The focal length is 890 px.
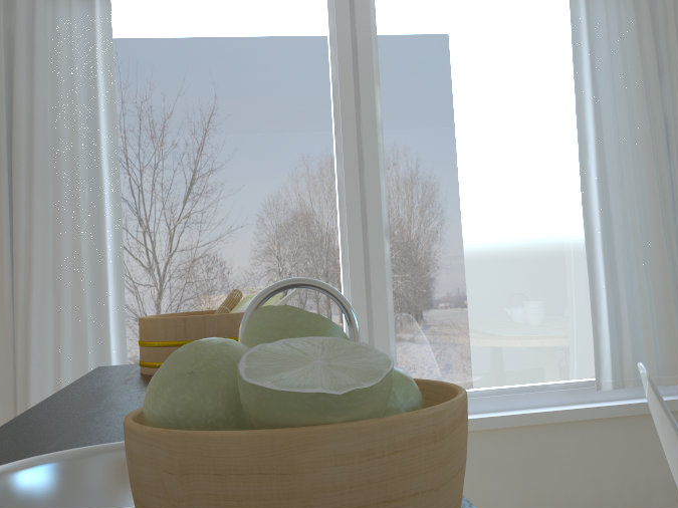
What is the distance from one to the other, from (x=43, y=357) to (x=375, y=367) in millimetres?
3165

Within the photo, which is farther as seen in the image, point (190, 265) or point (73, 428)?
point (190, 265)

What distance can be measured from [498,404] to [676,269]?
0.95 metres

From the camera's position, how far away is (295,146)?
3767mm

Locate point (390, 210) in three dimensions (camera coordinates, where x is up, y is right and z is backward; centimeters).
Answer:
(19, 22, -380)

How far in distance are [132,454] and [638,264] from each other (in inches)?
137

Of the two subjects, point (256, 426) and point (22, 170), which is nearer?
point (256, 426)

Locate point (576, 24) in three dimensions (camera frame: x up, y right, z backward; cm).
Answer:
(101, 104, -379)

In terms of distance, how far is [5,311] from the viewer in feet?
11.3

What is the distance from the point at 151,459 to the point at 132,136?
3.35 m

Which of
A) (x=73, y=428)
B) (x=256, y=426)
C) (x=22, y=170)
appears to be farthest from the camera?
(x=22, y=170)

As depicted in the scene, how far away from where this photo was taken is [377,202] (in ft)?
12.3

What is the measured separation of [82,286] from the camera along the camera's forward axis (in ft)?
11.4

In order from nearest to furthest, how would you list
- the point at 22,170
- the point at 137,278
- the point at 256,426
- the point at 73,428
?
the point at 256,426 → the point at 73,428 → the point at 22,170 → the point at 137,278

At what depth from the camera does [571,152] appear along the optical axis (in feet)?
12.8

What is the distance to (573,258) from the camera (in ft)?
12.7

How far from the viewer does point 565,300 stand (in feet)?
12.7

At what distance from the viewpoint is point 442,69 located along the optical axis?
12.6 feet

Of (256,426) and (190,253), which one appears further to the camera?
(190,253)

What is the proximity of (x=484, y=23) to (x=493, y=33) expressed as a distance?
0.06m

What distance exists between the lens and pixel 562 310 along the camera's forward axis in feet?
12.7

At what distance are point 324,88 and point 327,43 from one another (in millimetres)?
199

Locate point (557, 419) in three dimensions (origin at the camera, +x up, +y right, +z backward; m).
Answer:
(-0.68, 0.91, -3.71)
